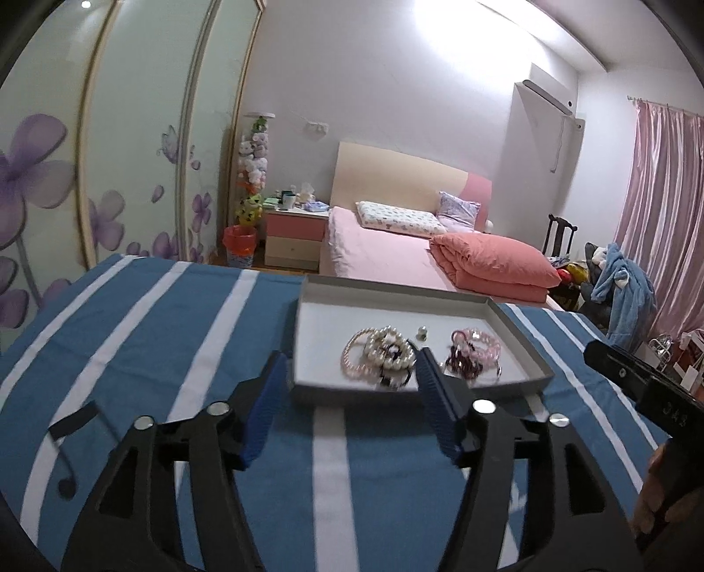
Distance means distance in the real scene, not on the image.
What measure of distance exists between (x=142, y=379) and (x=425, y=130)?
249.0 cm

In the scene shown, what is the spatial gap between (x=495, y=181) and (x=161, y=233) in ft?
9.191

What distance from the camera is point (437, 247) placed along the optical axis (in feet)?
5.359

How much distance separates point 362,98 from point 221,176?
1.308 metres

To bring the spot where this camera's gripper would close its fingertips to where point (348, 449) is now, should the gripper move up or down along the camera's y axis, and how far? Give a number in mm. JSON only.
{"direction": "down", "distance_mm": 104}

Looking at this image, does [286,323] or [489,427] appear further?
[286,323]

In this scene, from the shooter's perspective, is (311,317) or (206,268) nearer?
(311,317)

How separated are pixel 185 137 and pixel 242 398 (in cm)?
156.2

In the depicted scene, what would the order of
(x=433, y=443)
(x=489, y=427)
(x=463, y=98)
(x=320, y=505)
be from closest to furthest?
(x=489, y=427) → (x=320, y=505) → (x=433, y=443) → (x=463, y=98)

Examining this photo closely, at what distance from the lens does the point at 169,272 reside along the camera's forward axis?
0.386 meters

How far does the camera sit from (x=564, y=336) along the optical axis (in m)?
0.443

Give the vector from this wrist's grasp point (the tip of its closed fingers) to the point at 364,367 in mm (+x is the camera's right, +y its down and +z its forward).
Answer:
(16, 56, 164)

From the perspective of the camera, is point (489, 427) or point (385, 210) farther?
point (385, 210)

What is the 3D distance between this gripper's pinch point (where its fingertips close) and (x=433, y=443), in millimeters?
162

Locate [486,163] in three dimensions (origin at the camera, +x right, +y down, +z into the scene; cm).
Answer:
(131.8, -118.6, 221.1)

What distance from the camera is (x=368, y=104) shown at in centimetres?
188.9

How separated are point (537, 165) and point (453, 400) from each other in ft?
10.679

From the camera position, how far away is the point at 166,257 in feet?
4.063

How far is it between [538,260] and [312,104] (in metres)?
1.999

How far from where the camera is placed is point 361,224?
6.263 feet

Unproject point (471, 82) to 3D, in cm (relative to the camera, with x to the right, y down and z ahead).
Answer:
(112.3, -190.2, 181.3)

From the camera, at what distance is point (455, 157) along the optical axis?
216.3 cm

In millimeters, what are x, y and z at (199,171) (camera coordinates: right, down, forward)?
(-953, -721, 1408)

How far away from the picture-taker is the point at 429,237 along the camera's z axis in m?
1.951

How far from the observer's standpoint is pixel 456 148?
2125 millimetres

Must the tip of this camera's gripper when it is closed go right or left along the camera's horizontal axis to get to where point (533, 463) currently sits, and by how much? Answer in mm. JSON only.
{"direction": "right", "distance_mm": 55}

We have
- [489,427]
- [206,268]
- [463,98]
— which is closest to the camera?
[489,427]
